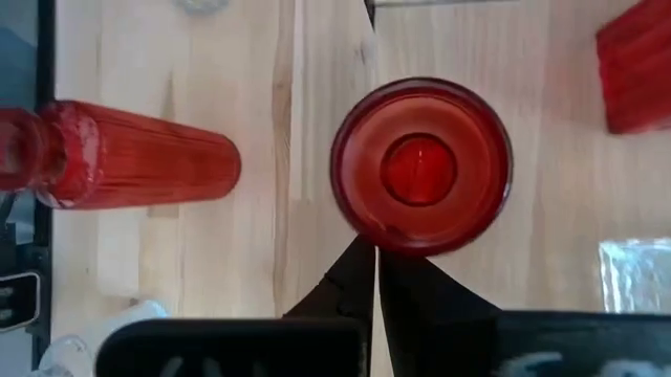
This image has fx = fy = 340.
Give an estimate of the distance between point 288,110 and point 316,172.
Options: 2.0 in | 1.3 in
2.0 in
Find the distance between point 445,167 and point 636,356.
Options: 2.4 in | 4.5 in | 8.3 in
2.4 in
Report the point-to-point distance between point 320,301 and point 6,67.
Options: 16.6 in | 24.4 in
16.6 in
